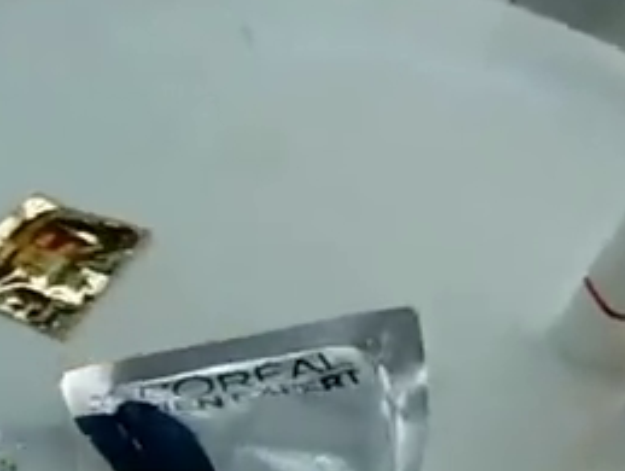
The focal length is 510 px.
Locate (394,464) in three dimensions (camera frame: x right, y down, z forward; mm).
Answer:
(21, 57, 118)

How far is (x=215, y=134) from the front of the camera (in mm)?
277

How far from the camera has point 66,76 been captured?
0.317m

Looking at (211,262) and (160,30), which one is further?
(160,30)

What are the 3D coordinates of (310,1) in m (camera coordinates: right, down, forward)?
(-0.002, -0.283, 0.567)

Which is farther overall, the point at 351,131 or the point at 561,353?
the point at 351,131

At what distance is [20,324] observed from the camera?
15.8 cm

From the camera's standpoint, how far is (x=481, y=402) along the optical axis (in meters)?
0.168

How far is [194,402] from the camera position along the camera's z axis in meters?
0.121

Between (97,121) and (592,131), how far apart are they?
1.396 ft

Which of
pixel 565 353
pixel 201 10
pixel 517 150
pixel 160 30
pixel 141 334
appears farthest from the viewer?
pixel 201 10

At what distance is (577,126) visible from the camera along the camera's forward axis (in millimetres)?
435

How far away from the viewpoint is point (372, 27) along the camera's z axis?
1.697ft

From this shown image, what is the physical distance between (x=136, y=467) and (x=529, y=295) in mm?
183

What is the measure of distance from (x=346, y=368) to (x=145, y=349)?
0.070 m

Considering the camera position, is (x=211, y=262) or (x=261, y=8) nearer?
(x=211, y=262)

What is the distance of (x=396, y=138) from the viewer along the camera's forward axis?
31.1 centimetres

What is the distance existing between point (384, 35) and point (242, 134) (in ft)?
0.959

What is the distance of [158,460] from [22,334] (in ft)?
0.257

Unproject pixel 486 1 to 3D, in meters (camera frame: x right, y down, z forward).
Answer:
(0.341, -0.485, 0.914)

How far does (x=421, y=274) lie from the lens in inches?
8.50

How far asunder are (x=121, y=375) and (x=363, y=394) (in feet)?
0.214

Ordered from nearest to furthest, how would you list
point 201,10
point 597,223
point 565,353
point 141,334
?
point 141,334, point 565,353, point 597,223, point 201,10
